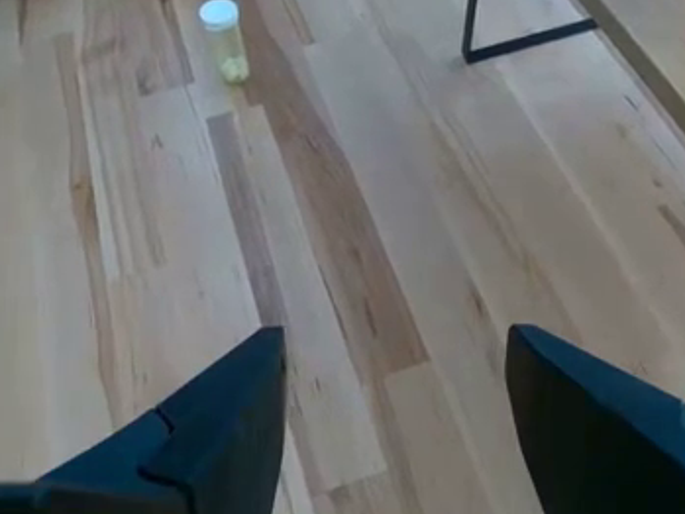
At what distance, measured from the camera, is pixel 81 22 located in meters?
0.529

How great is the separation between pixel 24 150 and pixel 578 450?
47.5cm

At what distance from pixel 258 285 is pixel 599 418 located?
1.093 feet

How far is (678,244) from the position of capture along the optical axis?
396 millimetres

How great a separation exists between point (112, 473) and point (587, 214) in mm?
396

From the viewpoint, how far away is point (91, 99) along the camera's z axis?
0.485 meters

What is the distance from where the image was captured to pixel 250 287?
1.301 ft

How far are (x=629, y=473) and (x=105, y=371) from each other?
353 millimetres

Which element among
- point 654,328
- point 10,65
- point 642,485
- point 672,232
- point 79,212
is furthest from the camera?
point 10,65

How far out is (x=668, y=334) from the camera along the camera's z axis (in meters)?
0.368

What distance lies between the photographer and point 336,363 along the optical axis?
369mm

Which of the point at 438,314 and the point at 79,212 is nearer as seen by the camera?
the point at 438,314

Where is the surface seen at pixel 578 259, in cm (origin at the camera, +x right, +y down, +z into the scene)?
(14.7, 0.2, 39.4)

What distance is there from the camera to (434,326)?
37.8 cm

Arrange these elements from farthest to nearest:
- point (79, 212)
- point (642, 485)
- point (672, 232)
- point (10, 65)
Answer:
point (10, 65)
point (79, 212)
point (672, 232)
point (642, 485)

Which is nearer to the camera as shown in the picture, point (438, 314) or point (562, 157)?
point (438, 314)

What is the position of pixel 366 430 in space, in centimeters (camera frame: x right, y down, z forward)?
(1.3, 9.5, 35.1)

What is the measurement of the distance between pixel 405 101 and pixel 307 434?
251 mm

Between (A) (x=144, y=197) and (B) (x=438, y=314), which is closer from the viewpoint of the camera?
(B) (x=438, y=314)

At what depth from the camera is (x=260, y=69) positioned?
1.611 ft

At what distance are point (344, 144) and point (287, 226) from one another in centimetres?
7.8

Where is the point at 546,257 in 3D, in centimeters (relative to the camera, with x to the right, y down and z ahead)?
(12.8, 0.1, 39.6)

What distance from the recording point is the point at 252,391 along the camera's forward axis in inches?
3.16
